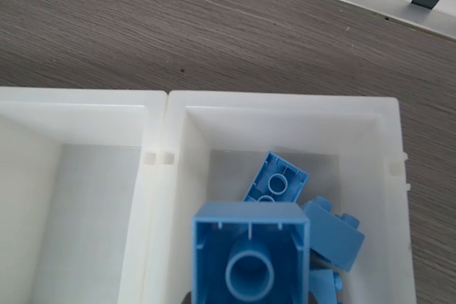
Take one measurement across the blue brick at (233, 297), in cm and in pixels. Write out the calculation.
Physical size: about 3.1 cm
Edge pixels: (192, 297), (307, 297)
Size in pixels = 307 - 192 = 115 px
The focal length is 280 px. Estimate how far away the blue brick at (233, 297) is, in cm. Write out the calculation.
Depth = focal length * physical size / size in pixels = 280 * 3.1 / 115 = 7.5 cm
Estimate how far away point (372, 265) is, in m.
0.140
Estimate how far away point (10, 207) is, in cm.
18.2
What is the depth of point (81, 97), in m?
0.152
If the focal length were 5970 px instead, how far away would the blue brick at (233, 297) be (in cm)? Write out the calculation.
Depth = focal length * physical size / size in pixels = 5970 * 3.1 / 115 = 160.9 cm
